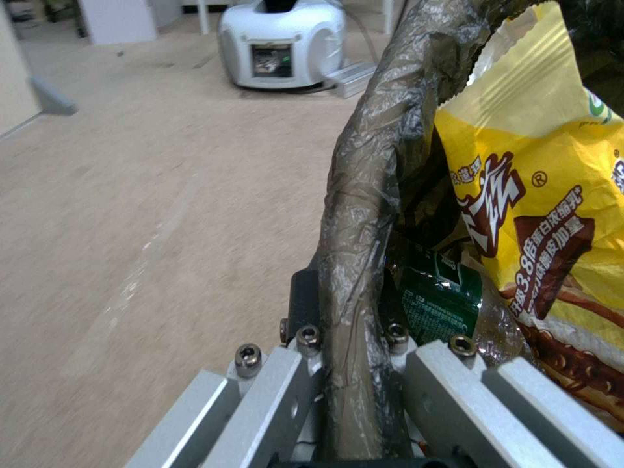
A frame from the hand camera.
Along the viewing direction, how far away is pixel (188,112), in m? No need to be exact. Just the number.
1.19
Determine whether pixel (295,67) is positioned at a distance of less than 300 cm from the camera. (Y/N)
Y
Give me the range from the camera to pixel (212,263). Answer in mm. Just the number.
666
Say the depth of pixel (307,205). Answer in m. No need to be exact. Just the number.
0.79
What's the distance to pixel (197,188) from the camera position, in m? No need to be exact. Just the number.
0.86
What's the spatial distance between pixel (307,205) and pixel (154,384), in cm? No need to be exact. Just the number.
45
